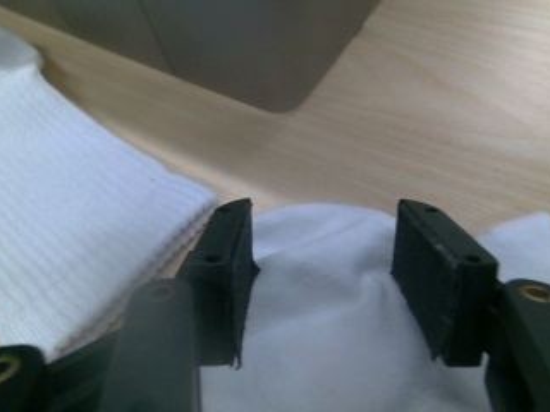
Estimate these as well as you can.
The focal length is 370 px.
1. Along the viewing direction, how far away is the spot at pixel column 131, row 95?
The depth is 0.162 meters.
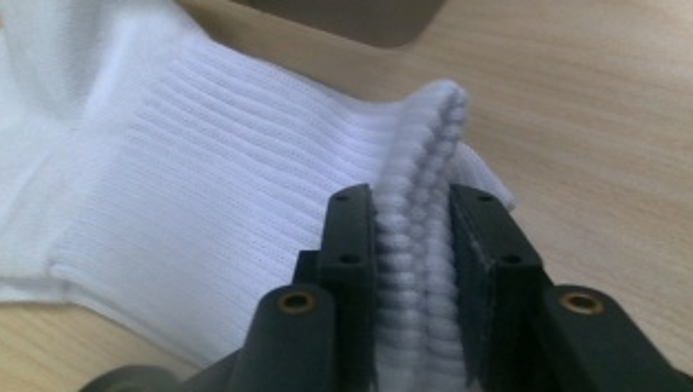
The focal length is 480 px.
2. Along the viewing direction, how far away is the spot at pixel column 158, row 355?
The depth is 0.097 meters.
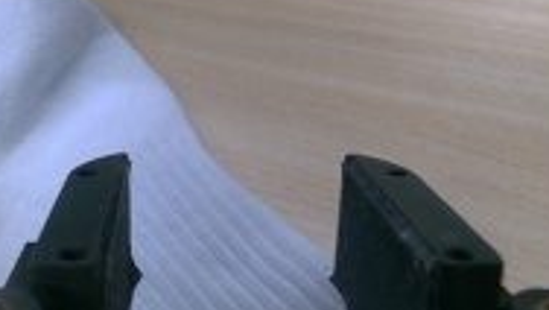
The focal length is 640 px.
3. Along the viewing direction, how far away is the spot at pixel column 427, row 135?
The depth is 0.144 meters.
